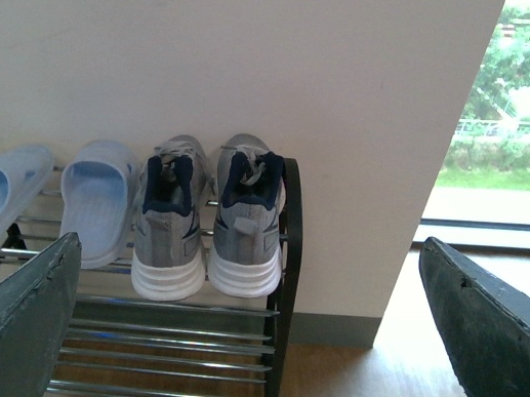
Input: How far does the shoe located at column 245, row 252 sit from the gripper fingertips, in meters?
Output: 0.330
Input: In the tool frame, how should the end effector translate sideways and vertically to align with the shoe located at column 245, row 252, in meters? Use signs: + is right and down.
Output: [0.020, 0.227]
